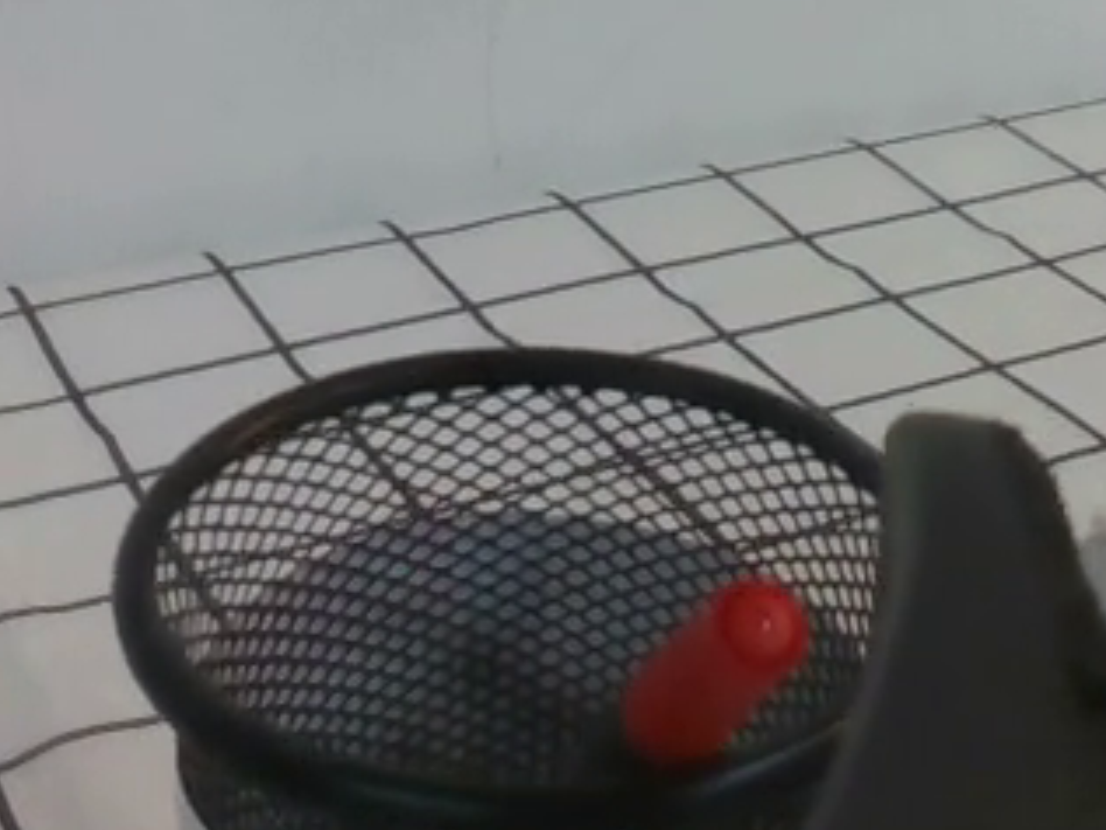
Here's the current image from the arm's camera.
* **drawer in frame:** no
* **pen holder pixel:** <498, 607>
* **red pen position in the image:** <712, 663>
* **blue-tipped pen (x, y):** not visible
